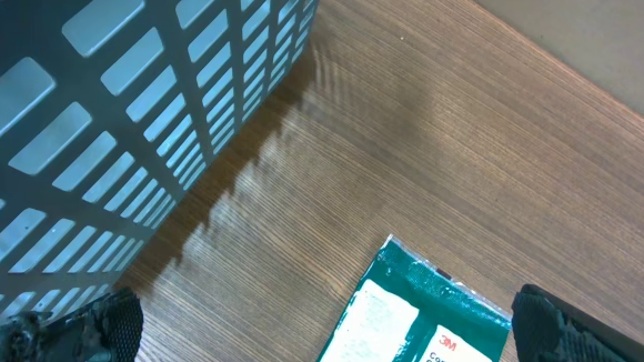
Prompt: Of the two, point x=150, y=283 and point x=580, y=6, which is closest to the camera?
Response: point x=150, y=283

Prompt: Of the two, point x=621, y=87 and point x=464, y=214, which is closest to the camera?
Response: point x=464, y=214

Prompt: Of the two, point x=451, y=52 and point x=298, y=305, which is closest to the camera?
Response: point x=298, y=305

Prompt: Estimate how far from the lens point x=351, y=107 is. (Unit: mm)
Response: 374 mm

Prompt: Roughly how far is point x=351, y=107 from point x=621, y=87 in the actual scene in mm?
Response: 323 mm

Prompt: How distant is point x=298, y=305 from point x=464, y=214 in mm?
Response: 182 mm

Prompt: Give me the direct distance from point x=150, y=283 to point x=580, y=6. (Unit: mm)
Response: 501 mm

